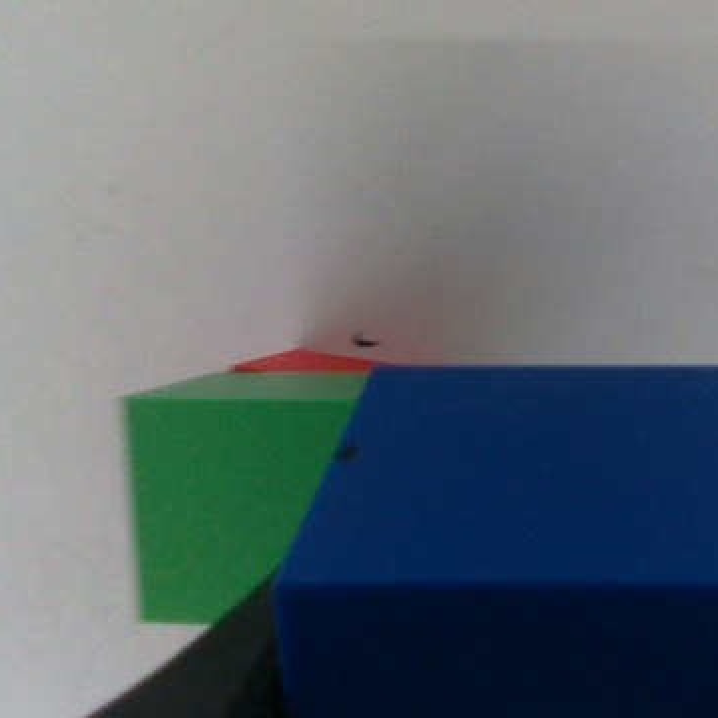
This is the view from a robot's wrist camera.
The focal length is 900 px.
Quick check: fingertips to the green cube at (234,431), along the approach axis, how far? A rough figure will do. Spell it out. Answer: six centimetres
Figure out the distance from the fingertips to the blue cube at (575,557). A rough figure will do. Spell it out. Answer: four centimetres
In order to align with the green cube at (234,431), should the arm translate left or right? Answer: left
